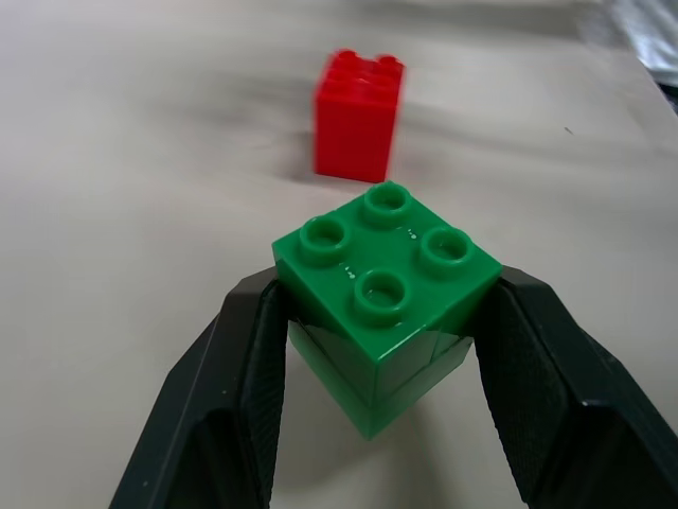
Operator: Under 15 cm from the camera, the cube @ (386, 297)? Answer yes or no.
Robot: yes
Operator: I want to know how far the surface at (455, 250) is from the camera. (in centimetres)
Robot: 8.5 cm
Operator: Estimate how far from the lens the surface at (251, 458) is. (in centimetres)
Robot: 6.3 cm
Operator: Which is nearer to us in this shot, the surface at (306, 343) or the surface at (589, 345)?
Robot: the surface at (589, 345)
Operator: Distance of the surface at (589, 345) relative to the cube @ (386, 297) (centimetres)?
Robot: 3.4 cm
